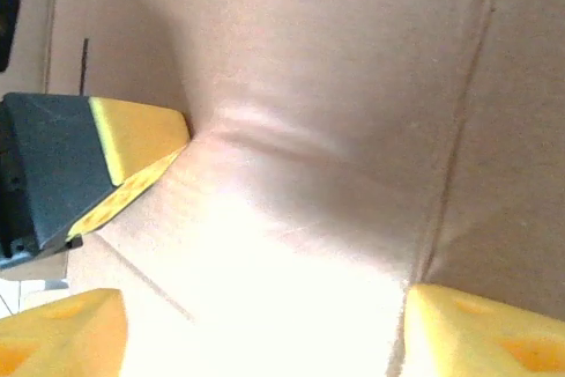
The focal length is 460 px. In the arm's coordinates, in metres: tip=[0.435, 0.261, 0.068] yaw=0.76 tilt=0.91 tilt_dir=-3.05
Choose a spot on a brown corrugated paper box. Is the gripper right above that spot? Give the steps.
Brown corrugated paper box: at (385, 39)
Going straight down, the gripper lands at: (398, 266)
Error right in the image ≈ 0.000 m
Error up in the image ≈ 0.066 m
Image right, in the arm's axes = (cos(yaw), sin(yaw)) = (cos(0.76), sin(0.76)) = (0.725, 0.689)
Image up, in the arm's axes = (-sin(yaw), cos(yaw)) = (-0.689, 0.725)
Move = error right × image right + error up × image up = 0.000 × (0.725, 0.689) + 0.066 × (-0.689, 0.725) = (-0.045, 0.048) m
Target = tip + move = (0.435, 0.261) + (-0.045, 0.048) = (0.390, 0.309) m
Length of the move = √((-0.045)² + 0.048²) = 0.066 m
Lined up (within 0.02 m)? 0.066 ≥ 0.02, so no
